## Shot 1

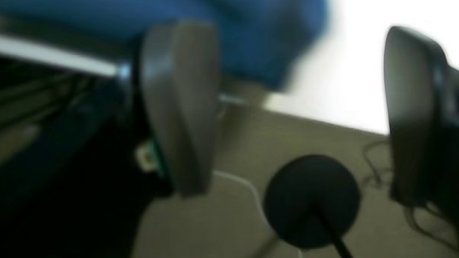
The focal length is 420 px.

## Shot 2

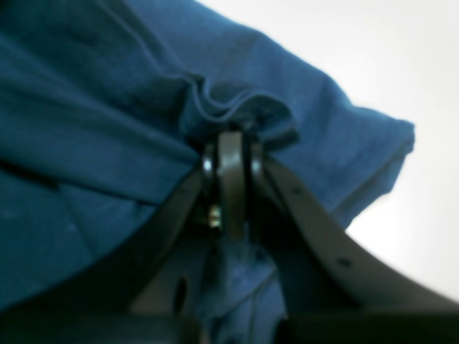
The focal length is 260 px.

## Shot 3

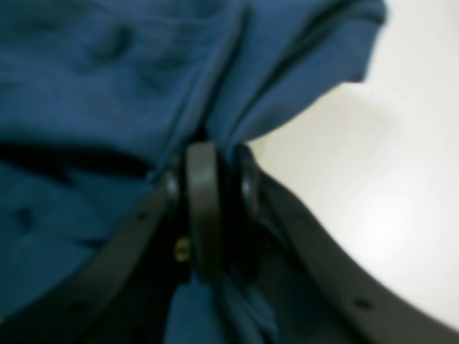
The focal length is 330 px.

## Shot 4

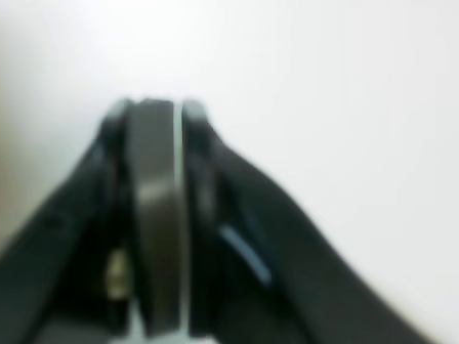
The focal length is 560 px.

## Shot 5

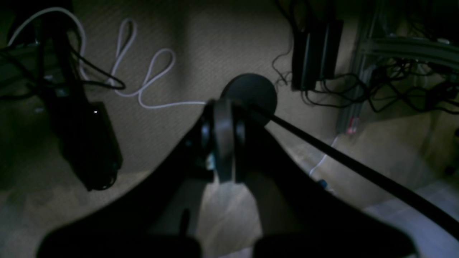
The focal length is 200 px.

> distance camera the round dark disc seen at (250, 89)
38.4cm
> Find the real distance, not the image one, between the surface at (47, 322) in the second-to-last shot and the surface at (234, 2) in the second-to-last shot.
12.1cm
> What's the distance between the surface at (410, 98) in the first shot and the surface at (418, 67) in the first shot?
0.7cm
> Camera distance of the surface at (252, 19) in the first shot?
13.9cm
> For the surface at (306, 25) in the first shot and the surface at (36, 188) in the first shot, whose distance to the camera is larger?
The surface at (306, 25) in the first shot
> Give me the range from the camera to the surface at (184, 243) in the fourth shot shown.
9.3cm
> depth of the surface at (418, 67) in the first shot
7.8cm
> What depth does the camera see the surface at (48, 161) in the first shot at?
7.2cm
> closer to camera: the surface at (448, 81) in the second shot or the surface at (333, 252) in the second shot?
The surface at (333, 252) in the second shot
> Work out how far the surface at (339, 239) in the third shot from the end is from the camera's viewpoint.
18.2cm
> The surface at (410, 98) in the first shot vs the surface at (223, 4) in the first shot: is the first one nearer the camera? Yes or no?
Yes
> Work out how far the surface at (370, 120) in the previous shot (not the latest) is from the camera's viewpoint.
15.0cm
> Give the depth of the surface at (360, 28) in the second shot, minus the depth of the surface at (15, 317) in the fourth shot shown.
5.9cm
